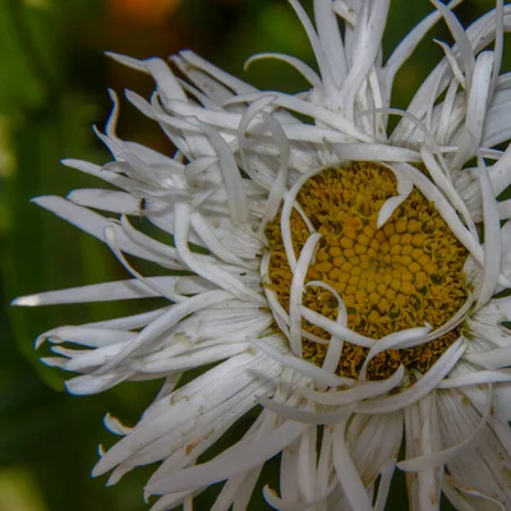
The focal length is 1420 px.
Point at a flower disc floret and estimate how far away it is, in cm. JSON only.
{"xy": [372, 266], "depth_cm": 16.0}
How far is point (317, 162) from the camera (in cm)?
16.6
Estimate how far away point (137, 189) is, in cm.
15.8
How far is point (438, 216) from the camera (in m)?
0.160
